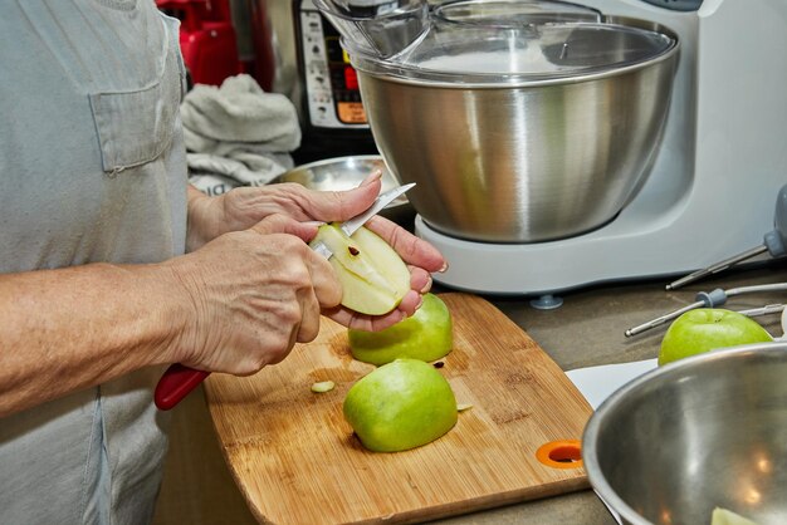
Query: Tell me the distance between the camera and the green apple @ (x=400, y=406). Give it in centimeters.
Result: Approximately 110.1 centimeters.
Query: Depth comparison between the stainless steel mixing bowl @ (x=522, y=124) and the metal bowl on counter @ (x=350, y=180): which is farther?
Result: The metal bowl on counter.
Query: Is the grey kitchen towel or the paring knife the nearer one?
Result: The paring knife.
